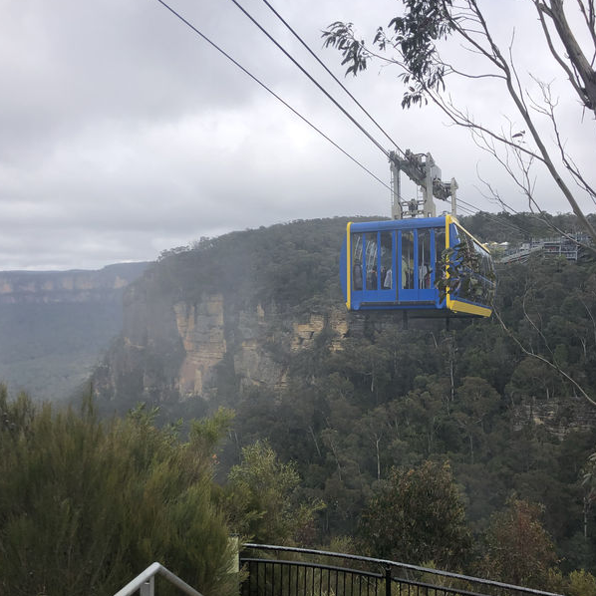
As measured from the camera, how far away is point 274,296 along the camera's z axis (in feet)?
188

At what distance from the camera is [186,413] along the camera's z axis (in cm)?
5771

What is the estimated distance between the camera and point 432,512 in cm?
1128

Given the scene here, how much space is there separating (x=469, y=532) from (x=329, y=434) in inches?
870

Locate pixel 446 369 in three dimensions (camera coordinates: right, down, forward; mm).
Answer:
(10405, 5022, 38408)

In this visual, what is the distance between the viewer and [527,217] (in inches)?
188

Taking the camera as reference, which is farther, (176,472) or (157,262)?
(157,262)

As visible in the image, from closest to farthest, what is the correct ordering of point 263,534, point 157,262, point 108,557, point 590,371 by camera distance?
point 108,557 < point 263,534 < point 590,371 < point 157,262

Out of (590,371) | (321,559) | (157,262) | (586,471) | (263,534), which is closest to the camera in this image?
(586,471)

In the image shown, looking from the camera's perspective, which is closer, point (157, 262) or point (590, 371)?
point (590, 371)

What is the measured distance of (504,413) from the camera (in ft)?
106

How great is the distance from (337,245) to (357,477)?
124 feet

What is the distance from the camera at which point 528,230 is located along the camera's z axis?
19.1 ft

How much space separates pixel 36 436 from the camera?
357cm

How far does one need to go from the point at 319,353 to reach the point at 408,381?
9.77m

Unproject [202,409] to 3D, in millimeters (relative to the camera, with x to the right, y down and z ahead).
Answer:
(-10067, 11761, 57303)

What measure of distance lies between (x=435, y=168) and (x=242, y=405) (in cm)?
3276

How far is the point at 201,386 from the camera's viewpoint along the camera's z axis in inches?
2430

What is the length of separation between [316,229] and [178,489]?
6800 centimetres

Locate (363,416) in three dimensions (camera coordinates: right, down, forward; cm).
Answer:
(435, 789, 3631)

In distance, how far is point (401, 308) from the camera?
9.59 metres

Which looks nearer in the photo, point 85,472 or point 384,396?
point 85,472

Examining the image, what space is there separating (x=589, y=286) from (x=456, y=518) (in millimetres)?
21895
